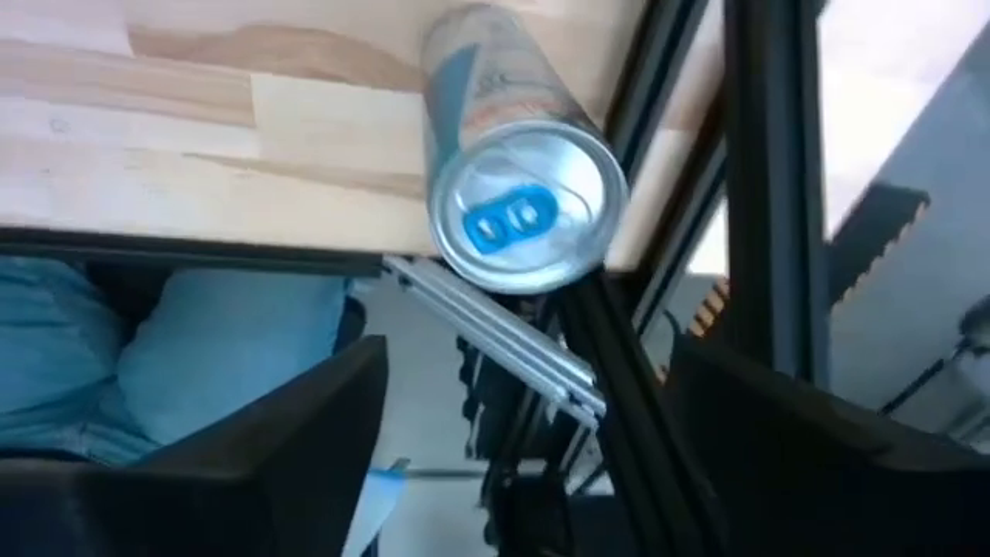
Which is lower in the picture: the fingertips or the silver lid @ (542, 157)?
the fingertips
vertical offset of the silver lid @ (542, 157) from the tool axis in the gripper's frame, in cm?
up 3.9
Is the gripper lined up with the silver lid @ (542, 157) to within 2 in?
yes
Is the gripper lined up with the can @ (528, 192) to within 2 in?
yes
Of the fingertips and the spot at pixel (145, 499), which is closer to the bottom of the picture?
the spot at pixel (145, 499)
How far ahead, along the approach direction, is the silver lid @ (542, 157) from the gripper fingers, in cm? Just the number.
3.1
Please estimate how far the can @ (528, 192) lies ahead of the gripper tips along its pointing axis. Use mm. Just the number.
32
